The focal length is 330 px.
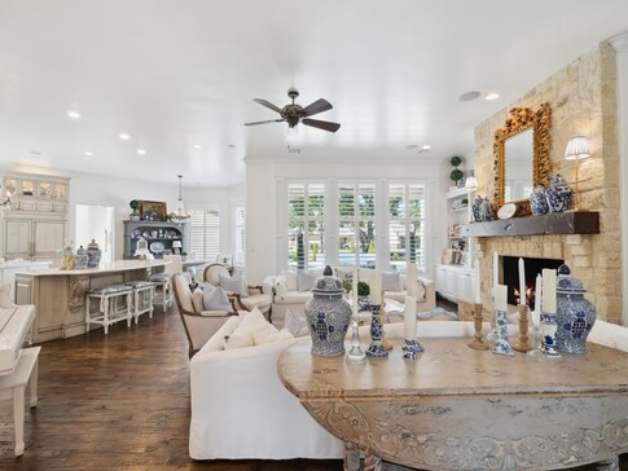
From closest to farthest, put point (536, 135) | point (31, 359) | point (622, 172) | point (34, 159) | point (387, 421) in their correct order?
1. point (387, 421)
2. point (31, 359)
3. point (622, 172)
4. point (536, 135)
5. point (34, 159)

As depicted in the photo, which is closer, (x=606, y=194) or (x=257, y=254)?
(x=606, y=194)

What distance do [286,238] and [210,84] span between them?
3.49 meters

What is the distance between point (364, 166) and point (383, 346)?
5370 mm

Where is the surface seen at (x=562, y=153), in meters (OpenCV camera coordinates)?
(2.53, -0.84, 3.35)

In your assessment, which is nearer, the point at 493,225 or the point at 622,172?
the point at 622,172

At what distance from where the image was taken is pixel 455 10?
2.34 meters

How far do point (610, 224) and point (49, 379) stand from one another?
525 centimetres

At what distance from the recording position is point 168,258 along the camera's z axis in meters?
7.41

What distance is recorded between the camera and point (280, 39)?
2.61 metres

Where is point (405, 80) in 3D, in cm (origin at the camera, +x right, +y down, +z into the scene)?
(93, -158, 333)

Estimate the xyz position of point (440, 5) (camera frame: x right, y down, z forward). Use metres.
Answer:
(0.88, -1.60, 2.28)

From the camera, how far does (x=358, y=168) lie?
21.4 ft

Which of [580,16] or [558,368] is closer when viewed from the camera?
[558,368]

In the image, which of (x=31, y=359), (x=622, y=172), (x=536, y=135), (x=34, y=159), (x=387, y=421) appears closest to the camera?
(x=387, y=421)

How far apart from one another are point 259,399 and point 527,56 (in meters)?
3.60

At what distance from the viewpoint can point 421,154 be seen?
6.29 metres

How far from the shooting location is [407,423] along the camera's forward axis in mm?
1201

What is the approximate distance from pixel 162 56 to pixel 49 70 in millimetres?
1205

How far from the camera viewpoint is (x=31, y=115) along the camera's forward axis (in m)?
4.15

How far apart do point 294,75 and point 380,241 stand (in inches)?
157

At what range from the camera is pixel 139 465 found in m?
1.89

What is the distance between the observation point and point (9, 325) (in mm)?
2068
